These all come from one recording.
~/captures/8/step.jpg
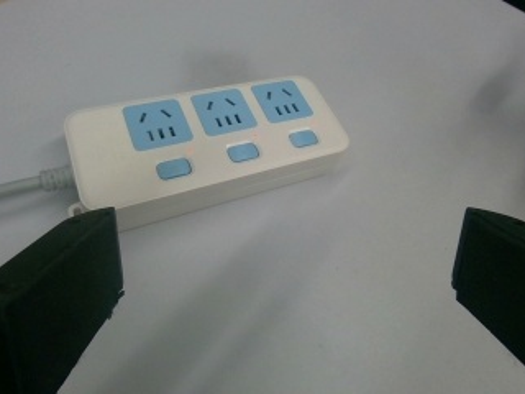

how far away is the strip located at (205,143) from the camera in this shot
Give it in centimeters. About 20.9 centimeters from the camera.
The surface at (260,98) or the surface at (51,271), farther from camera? The surface at (260,98) is farther.
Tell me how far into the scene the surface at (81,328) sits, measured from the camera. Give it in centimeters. Estimated at 7.2 centimeters.
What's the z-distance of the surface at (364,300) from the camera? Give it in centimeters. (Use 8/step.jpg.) Around 21.5 centimeters.
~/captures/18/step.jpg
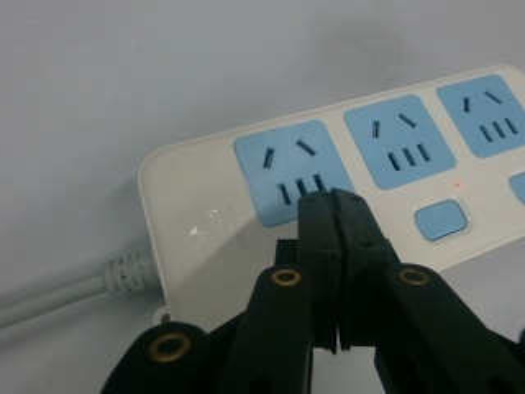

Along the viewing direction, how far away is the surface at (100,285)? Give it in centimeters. Its depth is about 11.7 centimeters.
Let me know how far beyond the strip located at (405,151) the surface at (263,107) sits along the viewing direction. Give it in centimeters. The surface at (263,107) is 4.2 centimeters farther back.
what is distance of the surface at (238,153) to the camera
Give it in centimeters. Looks like 12.3 centimeters.
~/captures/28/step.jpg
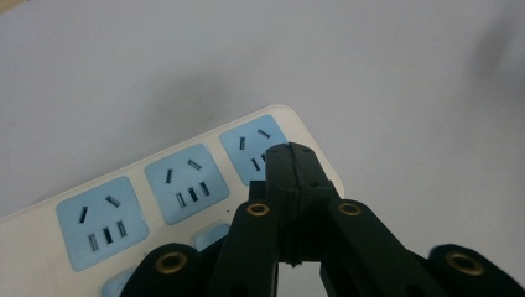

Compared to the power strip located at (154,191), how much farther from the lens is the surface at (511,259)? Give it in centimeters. Close to 4.0 centimeters.
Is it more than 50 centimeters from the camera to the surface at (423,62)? No.
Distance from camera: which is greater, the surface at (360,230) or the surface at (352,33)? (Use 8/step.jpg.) The surface at (352,33), by depth.
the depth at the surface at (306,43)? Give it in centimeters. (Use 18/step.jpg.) Looks like 18.4 centimeters.
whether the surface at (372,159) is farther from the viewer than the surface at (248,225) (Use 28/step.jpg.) Yes.
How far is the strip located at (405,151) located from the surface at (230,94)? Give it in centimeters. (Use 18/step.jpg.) Best guess: 8.6 centimeters.
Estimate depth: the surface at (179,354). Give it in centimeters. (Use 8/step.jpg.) Roughly 18.0 centimeters from the viewpoint.
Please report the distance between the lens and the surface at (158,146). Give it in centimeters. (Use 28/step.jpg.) 17.6 centimeters or so.
